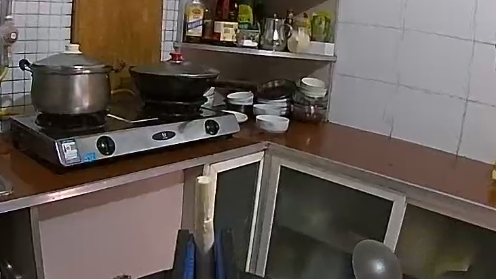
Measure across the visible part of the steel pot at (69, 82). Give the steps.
Actual span ~ 24.5 cm
Opposite edges: (31, 96), (111, 70)
Apparent span = sqrt((111 - 31)**2 + (96 - 70)**2) = 84 px
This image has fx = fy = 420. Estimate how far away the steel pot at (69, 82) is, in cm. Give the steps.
Depth = focal length * actual span / apparent span = 420 * 24.5 / 84 = 122.5 cm
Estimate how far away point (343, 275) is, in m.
1.418
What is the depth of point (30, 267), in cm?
99.0
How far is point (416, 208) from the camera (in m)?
1.187
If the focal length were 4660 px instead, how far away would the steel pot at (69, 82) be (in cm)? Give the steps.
Depth = focal length * actual span / apparent span = 4660 * 24.5 / 84 = 1359.2 cm
